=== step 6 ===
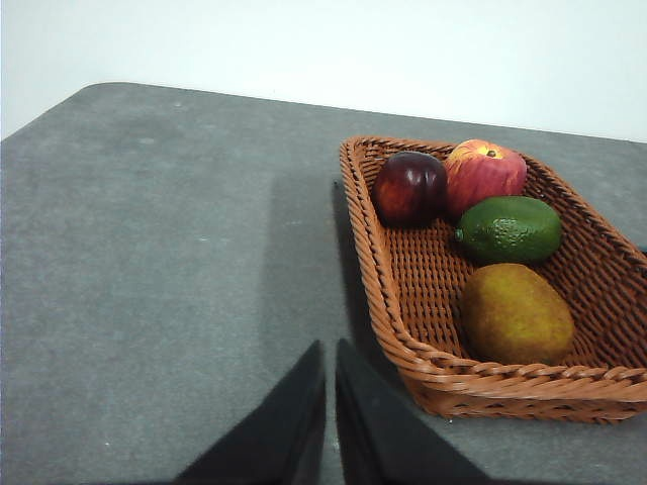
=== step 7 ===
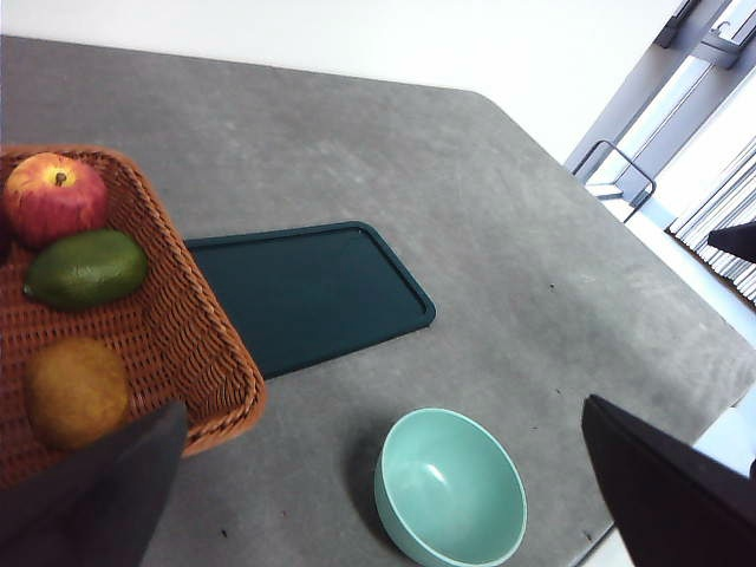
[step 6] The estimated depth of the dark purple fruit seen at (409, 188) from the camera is 14.6 inches.
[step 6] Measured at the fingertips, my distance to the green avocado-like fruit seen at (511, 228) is 10.1 inches.
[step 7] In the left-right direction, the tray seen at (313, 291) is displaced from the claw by 3.0 inches left.
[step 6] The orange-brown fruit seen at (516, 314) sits 10.1 inches from the camera.
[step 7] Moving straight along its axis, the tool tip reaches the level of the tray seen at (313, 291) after 15.8 inches.
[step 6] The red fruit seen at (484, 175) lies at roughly 14.8 inches from the camera.
